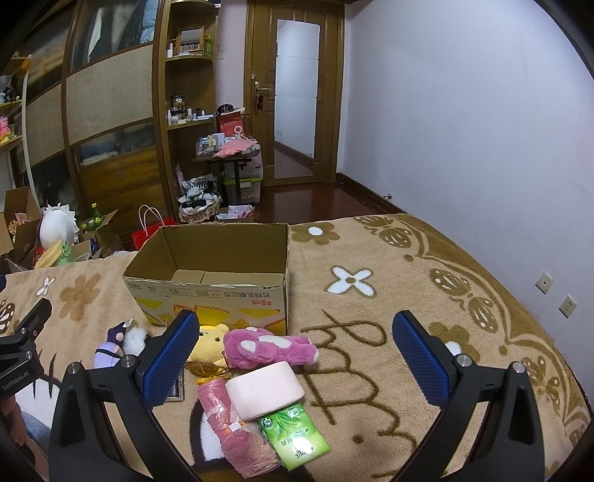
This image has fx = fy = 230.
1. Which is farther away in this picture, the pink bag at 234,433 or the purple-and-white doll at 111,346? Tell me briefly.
The purple-and-white doll.
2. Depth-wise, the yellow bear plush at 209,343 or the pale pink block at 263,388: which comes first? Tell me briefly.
Closer: the pale pink block
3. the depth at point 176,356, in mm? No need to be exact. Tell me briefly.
That's 77 millimeters.
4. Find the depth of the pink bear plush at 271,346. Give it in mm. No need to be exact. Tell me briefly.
Maybe 248 millimeters.
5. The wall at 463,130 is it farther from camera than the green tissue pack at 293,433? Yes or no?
yes
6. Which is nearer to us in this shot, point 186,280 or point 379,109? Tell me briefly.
Pretty sure it's point 186,280.
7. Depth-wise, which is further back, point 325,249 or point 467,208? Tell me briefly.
It's point 467,208.
